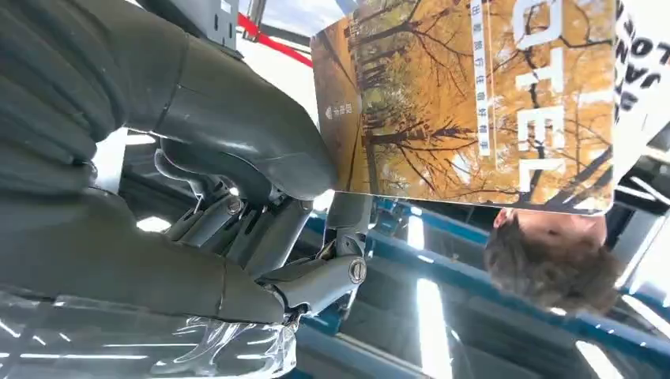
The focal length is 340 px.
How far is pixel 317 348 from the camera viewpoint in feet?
7.877

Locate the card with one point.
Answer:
[474, 103]

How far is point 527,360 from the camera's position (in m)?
2.986

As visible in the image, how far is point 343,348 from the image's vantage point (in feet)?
7.682

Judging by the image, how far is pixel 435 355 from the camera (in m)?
2.445
